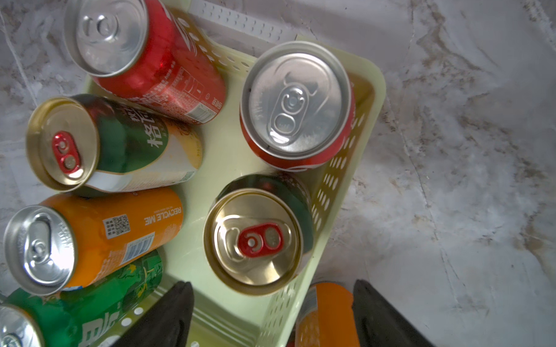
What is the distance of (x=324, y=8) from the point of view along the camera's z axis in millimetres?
210

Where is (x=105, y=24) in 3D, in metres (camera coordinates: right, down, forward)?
(-0.101, -0.081, 0.118)

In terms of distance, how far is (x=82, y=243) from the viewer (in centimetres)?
12.7

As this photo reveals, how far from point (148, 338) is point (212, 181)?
0.175 metres

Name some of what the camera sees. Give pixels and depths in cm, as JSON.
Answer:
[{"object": "dark green can", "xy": [256, 240], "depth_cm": 10.8}]

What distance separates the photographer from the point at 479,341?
20.2 cm

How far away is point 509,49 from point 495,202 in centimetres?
12.8

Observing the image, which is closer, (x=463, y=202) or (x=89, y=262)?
(x=89, y=262)

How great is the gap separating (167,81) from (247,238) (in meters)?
0.109

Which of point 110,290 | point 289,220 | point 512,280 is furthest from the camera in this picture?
point 512,280

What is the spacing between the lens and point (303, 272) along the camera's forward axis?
0.469 feet

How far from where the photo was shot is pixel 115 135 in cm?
12.6

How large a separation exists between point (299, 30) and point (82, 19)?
0.176 metres

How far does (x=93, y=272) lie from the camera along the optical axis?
13.5 centimetres

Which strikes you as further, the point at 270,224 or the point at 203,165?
the point at 203,165

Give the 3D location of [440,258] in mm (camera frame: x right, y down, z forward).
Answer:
(157, 77, 204)

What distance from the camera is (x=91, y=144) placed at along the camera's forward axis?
0.121m

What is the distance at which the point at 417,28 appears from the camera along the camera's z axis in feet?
0.651
